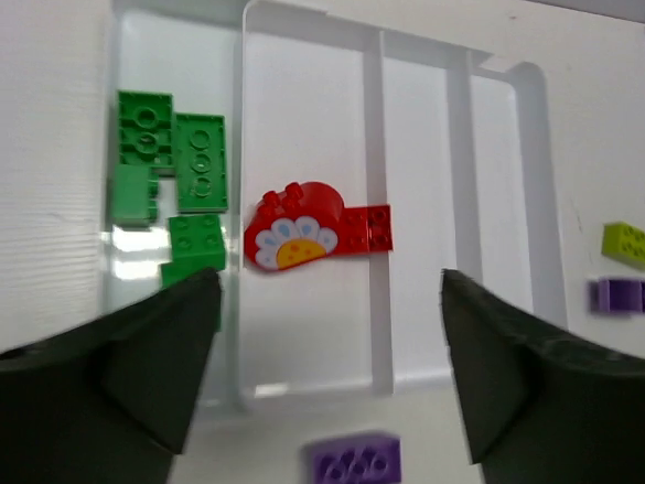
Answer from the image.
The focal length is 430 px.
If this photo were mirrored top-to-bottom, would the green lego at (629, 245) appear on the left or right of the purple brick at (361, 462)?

right

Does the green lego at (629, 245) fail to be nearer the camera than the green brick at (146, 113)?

yes

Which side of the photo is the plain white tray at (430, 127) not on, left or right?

left

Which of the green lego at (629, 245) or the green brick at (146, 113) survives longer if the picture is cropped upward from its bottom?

the green brick

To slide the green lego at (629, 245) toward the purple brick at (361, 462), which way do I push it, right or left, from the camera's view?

left

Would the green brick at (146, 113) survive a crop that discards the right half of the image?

yes

